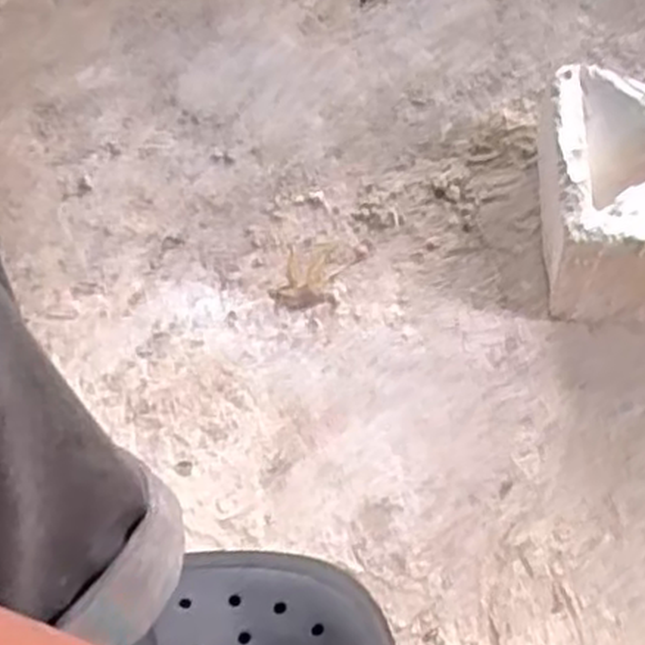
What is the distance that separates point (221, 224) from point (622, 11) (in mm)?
430

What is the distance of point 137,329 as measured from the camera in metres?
0.68

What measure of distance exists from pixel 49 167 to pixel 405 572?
1.461 ft

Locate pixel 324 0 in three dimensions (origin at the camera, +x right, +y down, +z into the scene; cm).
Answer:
(0.1, -31.4, 84.4)

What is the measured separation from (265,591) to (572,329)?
0.29 meters

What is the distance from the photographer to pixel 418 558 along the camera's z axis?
581 mm

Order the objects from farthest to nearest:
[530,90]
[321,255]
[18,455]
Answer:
[530,90] → [321,255] → [18,455]

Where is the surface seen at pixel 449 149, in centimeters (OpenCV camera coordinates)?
(10.9, -14.8, 74.7)

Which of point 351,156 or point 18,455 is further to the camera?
point 351,156

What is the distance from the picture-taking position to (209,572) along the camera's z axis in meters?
0.53

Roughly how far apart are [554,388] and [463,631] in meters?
0.17

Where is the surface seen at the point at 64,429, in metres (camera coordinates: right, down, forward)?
(-0.086, 0.035, 0.312)

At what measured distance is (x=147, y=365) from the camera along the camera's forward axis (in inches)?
26.02

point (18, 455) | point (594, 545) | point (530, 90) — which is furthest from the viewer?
point (530, 90)

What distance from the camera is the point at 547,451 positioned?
60.0 centimetres

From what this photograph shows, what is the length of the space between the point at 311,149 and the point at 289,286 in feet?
0.46

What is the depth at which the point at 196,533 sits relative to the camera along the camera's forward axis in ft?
1.95

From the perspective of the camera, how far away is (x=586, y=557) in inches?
22.37

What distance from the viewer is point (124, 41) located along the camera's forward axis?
32.88 inches

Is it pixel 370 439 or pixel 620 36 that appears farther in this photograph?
pixel 620 36

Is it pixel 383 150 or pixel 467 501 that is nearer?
pixel 467 501

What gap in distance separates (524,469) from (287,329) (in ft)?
0.65

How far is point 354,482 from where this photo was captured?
601mm
